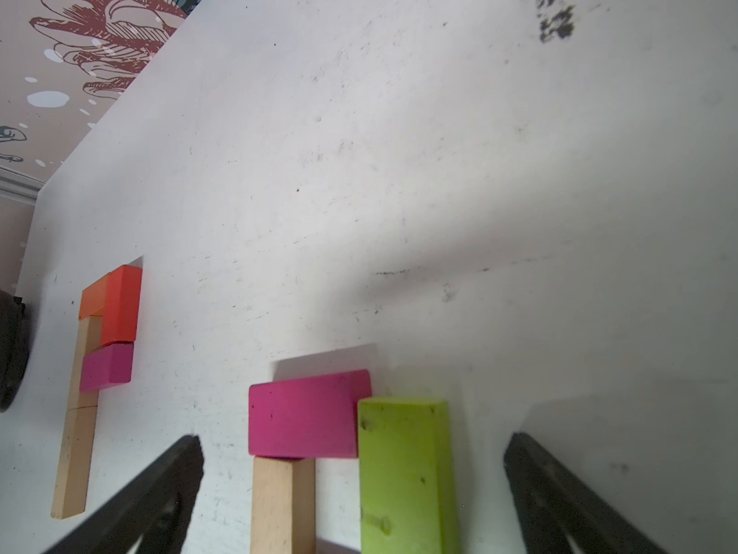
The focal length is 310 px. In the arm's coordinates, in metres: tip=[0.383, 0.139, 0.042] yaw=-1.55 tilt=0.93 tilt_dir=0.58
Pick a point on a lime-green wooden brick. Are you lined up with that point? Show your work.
Lime-green wooden brick: pixel (402, 475)
Going straight down, the gripper lands at: (382, 442)
Error right in the picture ≈ 0.007 m
Error up in the picture ≈ -0.009 m
Picture right, in the arm's axes = (cos(yaw), sin(yaw)) = (cos(-1.55), sin(-1.55)) = (0.021, -1.000)
Picture up, in the arm's axes = (-sin(yaw), cos(yaw)) = (1.000, 0.021)
Move = error right · picture right + error up · picture up = 0.007 · (0.021, -1.000) + (-0.009) · (1.000, 0.021) = (-0.009, -0.007) m
Target = tip + move = (0.383, 0.139) + (-0.009, -0.007) = (0.374, 0.132) m
Distance to move = √((-0.009)² + (-0.007)²) = 0.011 m
Lined up (within 0.02 m)? 0.011 < 0.02, so yes
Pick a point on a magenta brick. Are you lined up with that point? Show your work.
Magenta brick: pixel (307, 414)
Going straight down, the gripper lands at: (382, 442)
Error right in the picture ≈ -0.036 m
Error up in the picture ≈ 0.006 m
Picture right, in the arm's axes = (cos(yaw), sin(yaw)) = (cos(-1.55), sin(-1.55)) = (0.021, -1.000)
Picture up, in the arm's axes = (-sin(yaw), cos(yaw)) = (1.000, 0.021)
Move = error right · picture right + error up · picture up = -0.036 · (0.021, -1.000) + 0.006 · (1.000, 0.021) = (0.005, 0.036) m
Target = tip + move = (0.383, 0.139) + (0.005, 0.036) = (0.388, 0.175) m
Distance to move = √(0.005² + 0.036²) = 0.036 m
Lined up (within 0.02 m)? 0.036 ≥ 0.02, so no
